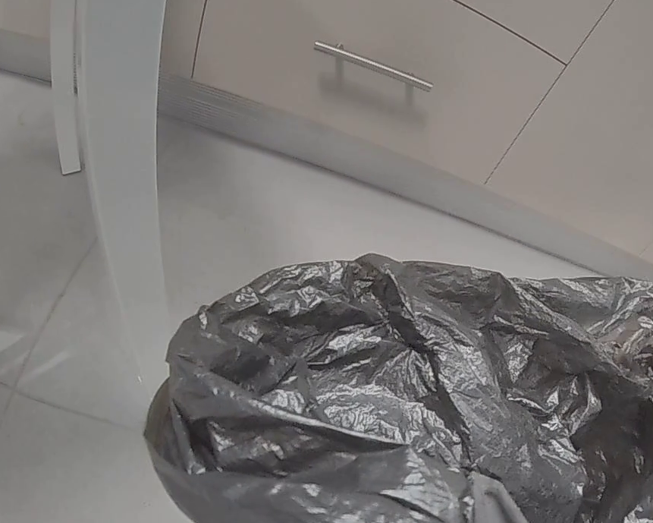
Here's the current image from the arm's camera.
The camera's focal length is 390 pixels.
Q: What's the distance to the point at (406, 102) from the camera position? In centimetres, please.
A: Roughly 50.8 centimetres
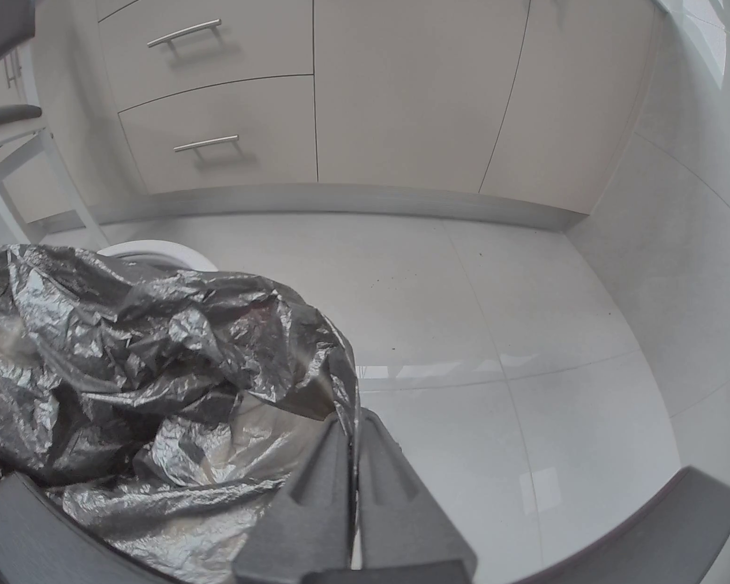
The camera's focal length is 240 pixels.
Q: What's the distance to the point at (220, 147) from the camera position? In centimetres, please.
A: Roughly 40.6 centimetres
